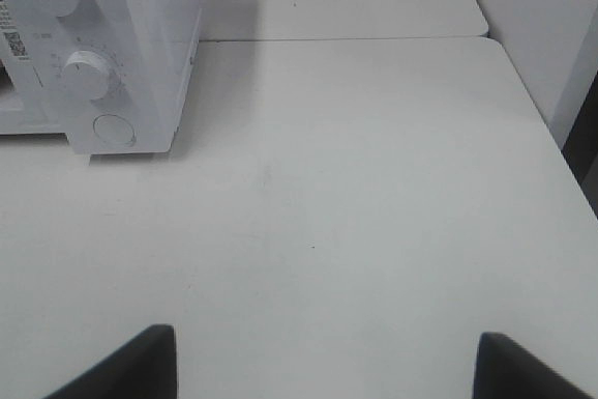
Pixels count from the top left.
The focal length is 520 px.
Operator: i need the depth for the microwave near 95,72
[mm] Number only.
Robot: 418
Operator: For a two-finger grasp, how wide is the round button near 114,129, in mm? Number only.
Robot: 35
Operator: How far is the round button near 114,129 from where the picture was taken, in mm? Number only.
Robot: 475
